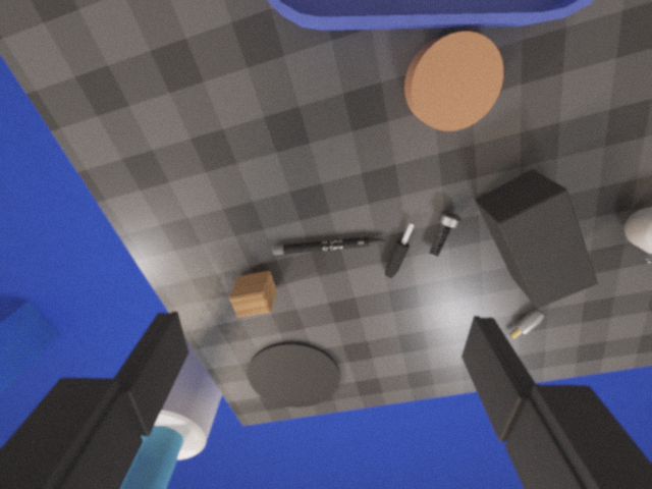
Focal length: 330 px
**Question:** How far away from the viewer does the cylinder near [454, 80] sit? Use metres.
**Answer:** 0.181 metres or so.

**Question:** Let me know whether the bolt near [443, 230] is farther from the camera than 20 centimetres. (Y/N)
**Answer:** Y

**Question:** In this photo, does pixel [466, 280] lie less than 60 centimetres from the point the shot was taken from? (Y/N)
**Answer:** Y

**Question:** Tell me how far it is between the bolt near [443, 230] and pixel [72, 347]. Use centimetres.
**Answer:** approx 142.4 centimetres

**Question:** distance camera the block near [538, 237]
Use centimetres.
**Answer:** I'd estimate 20.6 centimetres.

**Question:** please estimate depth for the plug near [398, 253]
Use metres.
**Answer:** I'd say 0.248 metres.

